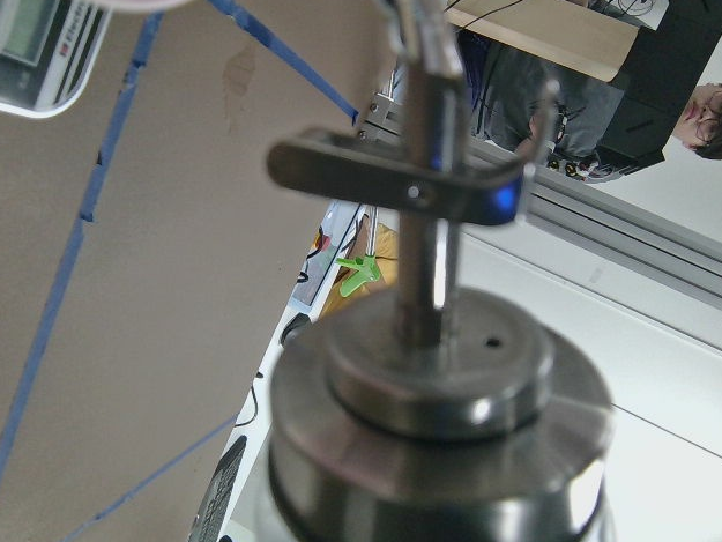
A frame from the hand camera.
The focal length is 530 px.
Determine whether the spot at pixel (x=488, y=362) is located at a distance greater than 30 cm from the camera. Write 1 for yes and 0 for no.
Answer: 0
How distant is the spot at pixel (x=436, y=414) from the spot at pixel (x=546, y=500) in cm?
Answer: 2.9 cm
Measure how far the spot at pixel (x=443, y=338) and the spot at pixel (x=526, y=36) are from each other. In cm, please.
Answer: 119.8 cm
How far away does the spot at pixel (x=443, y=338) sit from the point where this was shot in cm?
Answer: 13.8 cm
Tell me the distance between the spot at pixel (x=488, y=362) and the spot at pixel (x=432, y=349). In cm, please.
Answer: 1.4 cm
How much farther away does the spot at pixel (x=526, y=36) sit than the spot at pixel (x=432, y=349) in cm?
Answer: 102.4 cm
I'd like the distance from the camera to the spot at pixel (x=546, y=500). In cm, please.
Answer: 11.3 cm
